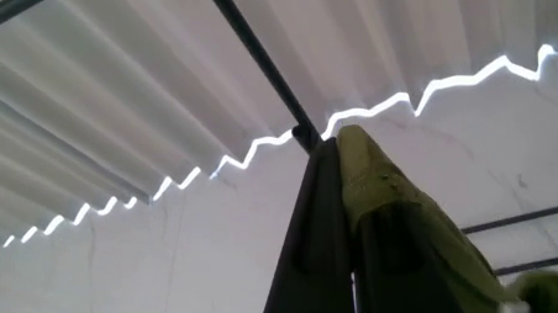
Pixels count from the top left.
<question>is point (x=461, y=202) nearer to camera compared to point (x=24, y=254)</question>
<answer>Yep</answer>
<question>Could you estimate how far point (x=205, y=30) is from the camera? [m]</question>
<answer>1.33</answer>
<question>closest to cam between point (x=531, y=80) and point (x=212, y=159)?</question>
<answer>point (x=531, y=80)</answer>
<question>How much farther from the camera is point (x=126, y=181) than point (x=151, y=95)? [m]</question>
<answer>0.36</answer>
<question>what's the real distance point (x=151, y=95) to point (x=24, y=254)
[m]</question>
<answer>1.34</answer>
